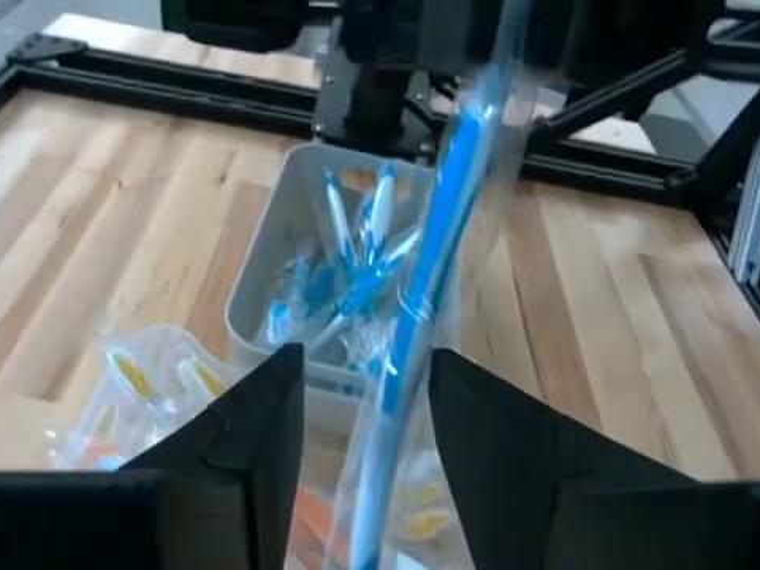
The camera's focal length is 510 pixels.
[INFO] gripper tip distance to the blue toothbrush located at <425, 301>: 0.02 m.
